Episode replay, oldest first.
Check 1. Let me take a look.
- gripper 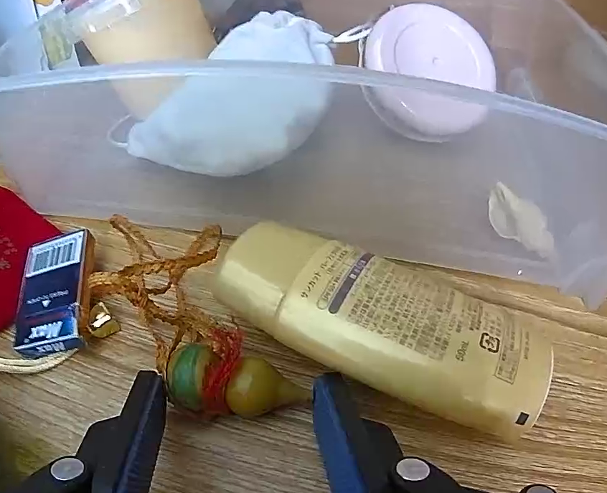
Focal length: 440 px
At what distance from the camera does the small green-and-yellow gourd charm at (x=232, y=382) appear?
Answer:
Around 11.2 centimeters.
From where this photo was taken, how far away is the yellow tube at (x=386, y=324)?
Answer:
The yellow tube at (x=386, y=324) sits about 11.6 centimeters away.
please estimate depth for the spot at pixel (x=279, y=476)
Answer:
The spot at pixel (x=279, y=476) sits about 11.1 centimeters away.
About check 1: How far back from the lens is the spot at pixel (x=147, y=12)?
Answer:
Estimated at 16.4 centimeters.
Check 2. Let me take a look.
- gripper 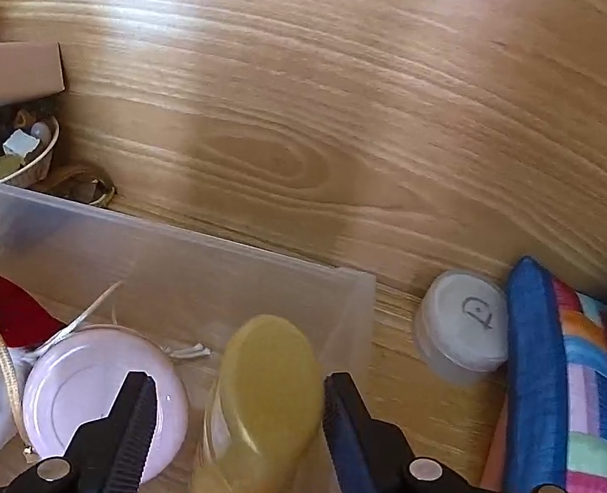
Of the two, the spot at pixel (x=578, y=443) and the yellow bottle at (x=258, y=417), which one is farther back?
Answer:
It's the spot at pixel (x=578, y=443).
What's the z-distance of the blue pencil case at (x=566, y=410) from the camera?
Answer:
I'd estimate 16.1 centimeters.
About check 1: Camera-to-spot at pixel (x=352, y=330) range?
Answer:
I'd say 11.5 centimeters.
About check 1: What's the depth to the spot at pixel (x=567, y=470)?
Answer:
11.0 centimeters or so.
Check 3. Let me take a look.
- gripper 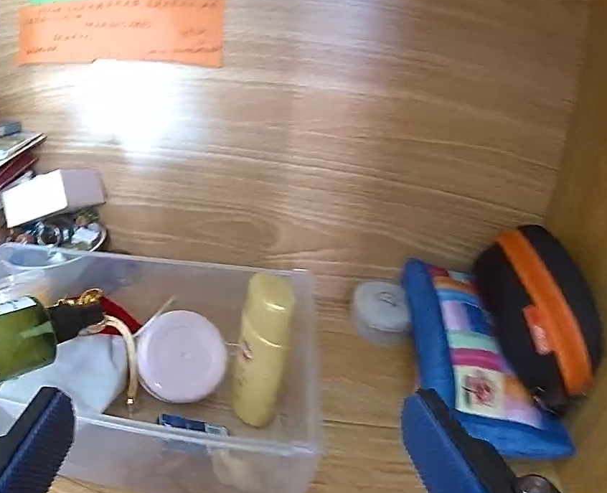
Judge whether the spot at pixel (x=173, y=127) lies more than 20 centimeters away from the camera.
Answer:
yes
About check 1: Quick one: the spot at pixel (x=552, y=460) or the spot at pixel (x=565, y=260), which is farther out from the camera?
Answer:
That's the spot at pixel (x=565, y=260).
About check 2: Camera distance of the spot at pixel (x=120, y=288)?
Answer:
Around 19.1 centimeters.
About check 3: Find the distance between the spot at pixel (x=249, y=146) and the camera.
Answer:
It's roughly 38.0 centimeters from the lens.
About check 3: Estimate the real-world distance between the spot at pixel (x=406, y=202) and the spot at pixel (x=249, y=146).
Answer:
About 14.9 centimeters.
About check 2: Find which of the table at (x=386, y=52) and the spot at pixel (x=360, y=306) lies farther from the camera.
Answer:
Probably the table at (x=386, y=52).
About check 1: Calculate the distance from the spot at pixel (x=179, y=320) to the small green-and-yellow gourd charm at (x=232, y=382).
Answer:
The distance is about 3.1 centimeters.
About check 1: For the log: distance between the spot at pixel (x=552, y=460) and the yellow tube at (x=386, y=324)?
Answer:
My estimate is 7.4 centimeters.
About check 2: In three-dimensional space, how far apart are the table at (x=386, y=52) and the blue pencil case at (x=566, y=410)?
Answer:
~18.3 centimeters
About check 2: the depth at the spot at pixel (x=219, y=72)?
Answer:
22.3 centimeters.
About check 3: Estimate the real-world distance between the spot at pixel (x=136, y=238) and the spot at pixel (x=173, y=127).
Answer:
About 12.0 centimeters apart.
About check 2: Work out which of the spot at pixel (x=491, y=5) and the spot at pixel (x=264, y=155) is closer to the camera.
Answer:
The spot at pixel (x=491, y=5) is in front.
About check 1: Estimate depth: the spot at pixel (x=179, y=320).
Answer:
Somewhere near 13.2 centimeters.
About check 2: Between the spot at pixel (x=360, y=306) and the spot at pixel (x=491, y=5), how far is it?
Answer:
approx 15.0 centimeters
